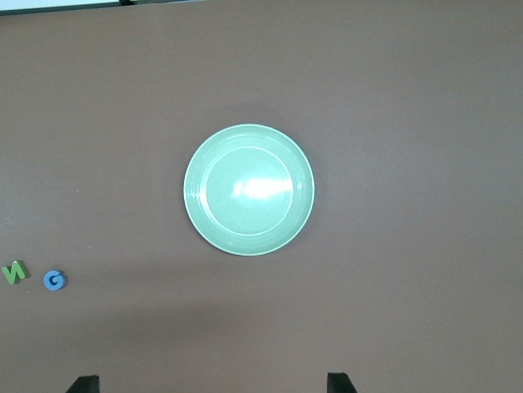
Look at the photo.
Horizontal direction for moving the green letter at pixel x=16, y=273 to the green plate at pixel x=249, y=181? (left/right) right
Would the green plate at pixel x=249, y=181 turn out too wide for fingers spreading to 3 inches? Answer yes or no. Yes
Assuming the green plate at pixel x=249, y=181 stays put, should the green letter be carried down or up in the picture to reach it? up
